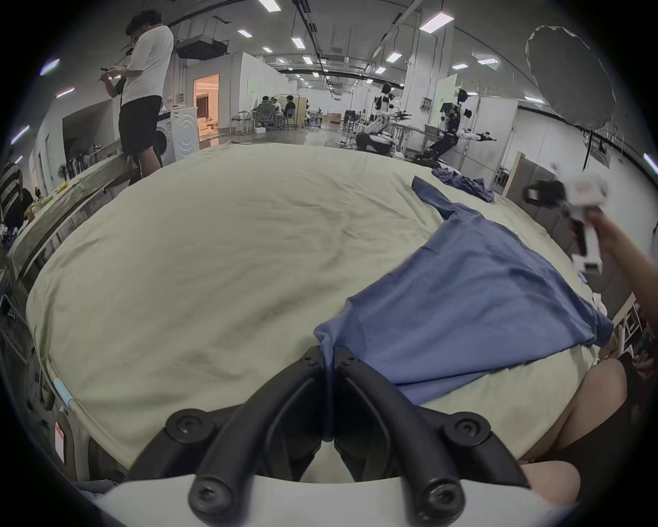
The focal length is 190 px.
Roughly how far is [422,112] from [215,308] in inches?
263.87

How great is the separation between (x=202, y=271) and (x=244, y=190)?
0.762 feet

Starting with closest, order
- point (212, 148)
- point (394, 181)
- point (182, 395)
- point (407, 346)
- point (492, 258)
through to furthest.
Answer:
point (182, 395) → point (407, 346) → point (492, 258) → point (394, 181) → point (212, 148)

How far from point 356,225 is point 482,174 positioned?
3355 mm

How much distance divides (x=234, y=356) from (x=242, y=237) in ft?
0.520

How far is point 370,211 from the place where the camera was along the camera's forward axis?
0.334 meters

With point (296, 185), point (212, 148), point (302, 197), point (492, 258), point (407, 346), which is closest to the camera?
point (407, 346)

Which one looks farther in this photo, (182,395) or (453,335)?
(453,335)

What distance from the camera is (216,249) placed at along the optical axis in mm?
216

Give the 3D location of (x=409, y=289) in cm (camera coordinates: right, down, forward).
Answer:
(8.2, 2.5, 18.6)

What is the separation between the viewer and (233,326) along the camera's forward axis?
14.7 centimetres

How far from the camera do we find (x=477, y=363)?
0.429 ft

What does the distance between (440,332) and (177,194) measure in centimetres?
53.0

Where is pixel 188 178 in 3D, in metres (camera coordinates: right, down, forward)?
(-0.397, -0.242, 0.421)

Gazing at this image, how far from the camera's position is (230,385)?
111mm

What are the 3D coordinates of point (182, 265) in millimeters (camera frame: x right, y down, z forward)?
(-172, 1, 188)

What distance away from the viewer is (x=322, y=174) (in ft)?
1.564

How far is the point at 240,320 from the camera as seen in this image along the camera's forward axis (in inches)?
5.98

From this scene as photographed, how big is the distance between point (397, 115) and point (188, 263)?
4.439 meters

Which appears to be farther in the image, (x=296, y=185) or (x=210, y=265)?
(x=296, y=185)

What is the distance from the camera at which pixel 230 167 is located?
0.491 metres

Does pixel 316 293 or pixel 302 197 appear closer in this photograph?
pixel 316 293

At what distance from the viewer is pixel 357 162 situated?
2.183 feet
